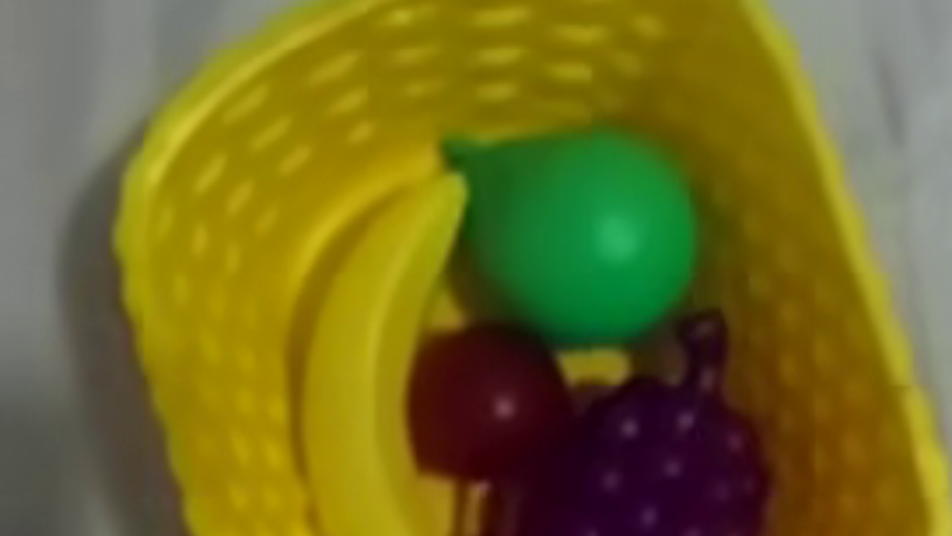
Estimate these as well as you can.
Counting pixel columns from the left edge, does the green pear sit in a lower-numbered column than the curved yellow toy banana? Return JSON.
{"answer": "no"}
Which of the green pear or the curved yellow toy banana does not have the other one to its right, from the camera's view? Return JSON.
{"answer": "the green pear"}
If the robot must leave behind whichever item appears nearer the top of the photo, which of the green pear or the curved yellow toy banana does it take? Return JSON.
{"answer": "the curved yellow toy banana"}
